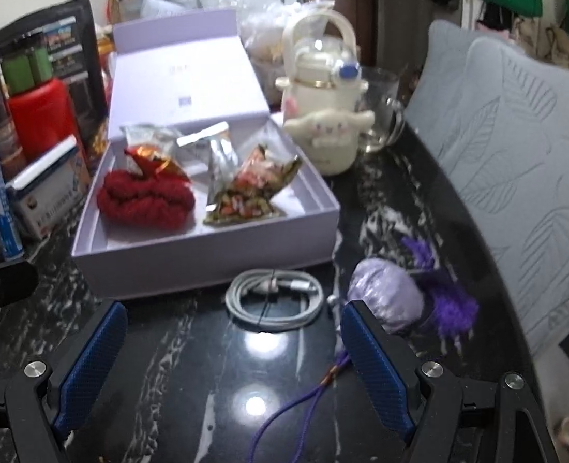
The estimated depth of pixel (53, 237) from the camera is 30.2 cm.
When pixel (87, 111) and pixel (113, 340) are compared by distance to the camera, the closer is pixel (113, 340).
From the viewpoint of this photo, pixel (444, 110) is 74.2 cm away.
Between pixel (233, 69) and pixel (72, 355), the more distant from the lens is pixel (233, 69).
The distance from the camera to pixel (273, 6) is 47.8 cm.
